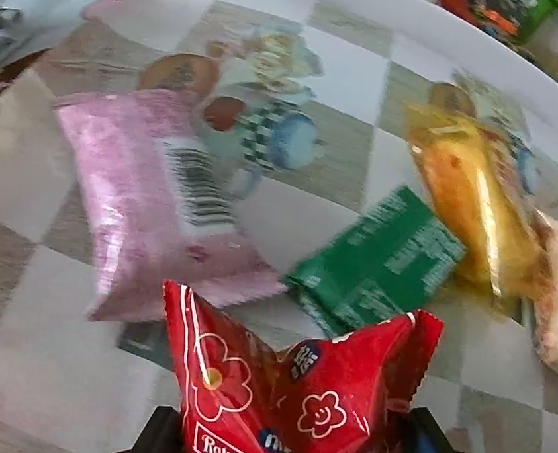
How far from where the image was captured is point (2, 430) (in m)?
0.100

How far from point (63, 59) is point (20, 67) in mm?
46

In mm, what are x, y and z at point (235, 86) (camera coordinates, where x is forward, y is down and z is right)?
(210, -77, -23)

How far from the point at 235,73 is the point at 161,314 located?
0.146m

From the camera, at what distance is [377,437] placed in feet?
0.276

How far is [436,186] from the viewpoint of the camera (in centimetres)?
18.0

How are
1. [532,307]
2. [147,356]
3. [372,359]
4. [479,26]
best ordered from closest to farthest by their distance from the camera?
1. [372,359]
2. [147,356]
3. [532,307]
4. [479,26]

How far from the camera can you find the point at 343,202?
0.616 feet

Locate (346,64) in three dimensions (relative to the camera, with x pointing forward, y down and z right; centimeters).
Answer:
(24.1, -10.4, 4.1)

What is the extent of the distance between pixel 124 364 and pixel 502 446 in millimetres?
165

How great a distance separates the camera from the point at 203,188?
13.3 cm

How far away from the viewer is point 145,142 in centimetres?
13.3

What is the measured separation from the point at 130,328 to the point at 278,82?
0.154 m

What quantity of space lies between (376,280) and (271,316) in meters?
0.041

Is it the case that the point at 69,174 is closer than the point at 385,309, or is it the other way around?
the point at 385,309

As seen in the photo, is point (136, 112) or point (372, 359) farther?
point (136, 112)

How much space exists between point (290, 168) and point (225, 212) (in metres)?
0.064

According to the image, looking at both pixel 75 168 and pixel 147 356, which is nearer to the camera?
pixel 147 356

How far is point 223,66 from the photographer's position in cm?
21.6

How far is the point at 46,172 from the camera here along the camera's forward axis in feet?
0.491

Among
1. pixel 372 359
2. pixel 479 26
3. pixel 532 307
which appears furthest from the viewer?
pixel 479 26

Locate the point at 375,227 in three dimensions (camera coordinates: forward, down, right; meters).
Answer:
(0.153, 0.000, 0.037)

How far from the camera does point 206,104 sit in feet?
0.652
